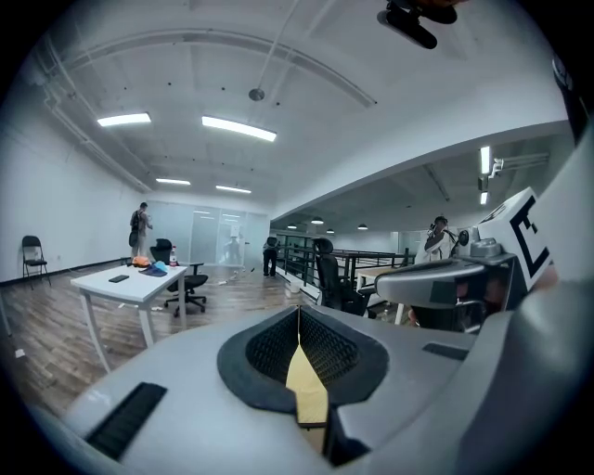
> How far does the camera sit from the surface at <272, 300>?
Maybe 258.2 centimetres.
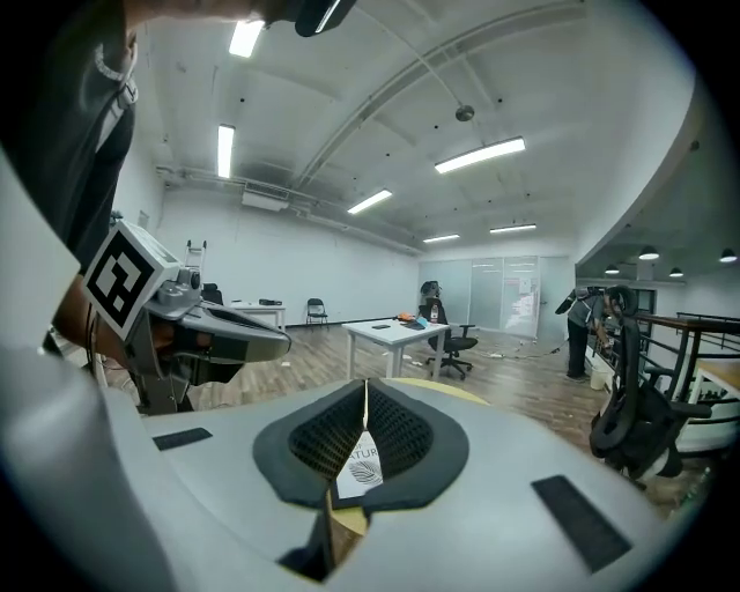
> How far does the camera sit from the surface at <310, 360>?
Maybe 250.1 centimetres.
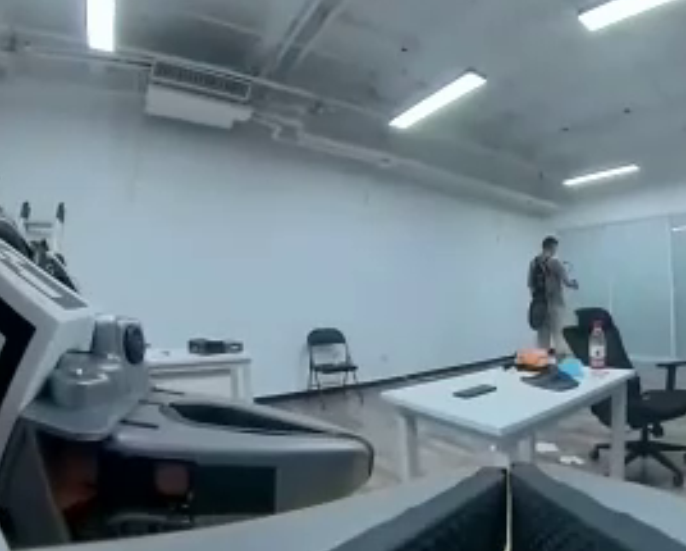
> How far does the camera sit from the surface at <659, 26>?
Maybe 243.3 centimetres.
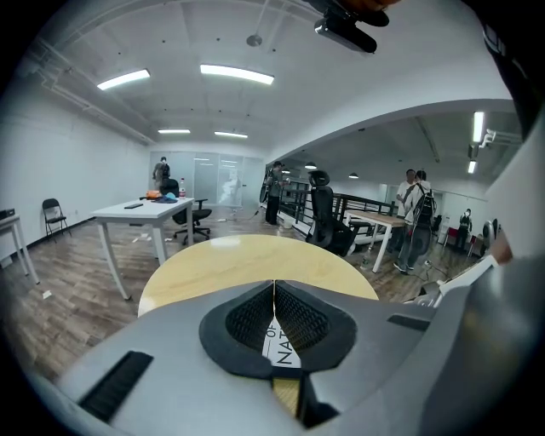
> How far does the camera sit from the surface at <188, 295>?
Maybe 22.3 centimetres.
